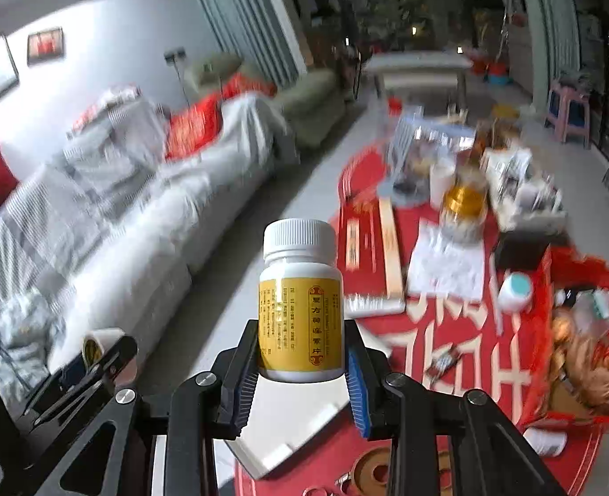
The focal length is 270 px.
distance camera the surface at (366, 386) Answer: The camera's distance to the surface at (366, 386) comes out to 7 cm.
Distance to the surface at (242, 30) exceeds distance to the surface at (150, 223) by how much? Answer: Seen from the camera, the surface at (242, 30) lies further off than the surface at (150, 223) by about 98 cm.
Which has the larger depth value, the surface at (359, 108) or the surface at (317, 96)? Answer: Of the surface at (359, 108) and the surface at (317, 96), the more remote from the camera is the surface at (359, 108).
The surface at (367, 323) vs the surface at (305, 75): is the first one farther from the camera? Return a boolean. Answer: False
